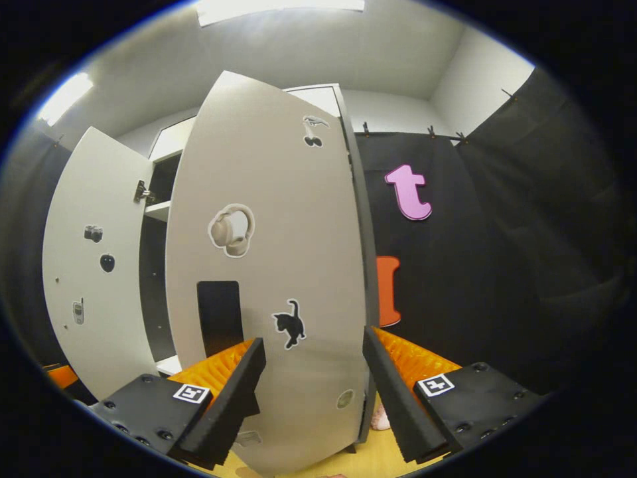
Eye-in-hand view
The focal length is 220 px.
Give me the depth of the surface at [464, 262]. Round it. Roughly 29 inches.
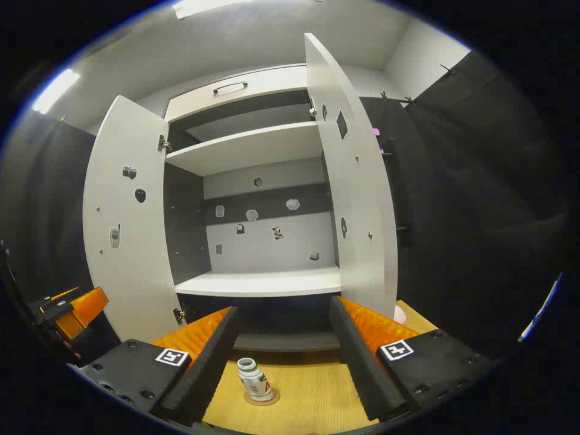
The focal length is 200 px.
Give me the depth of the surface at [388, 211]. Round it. Roughly 7 inches.
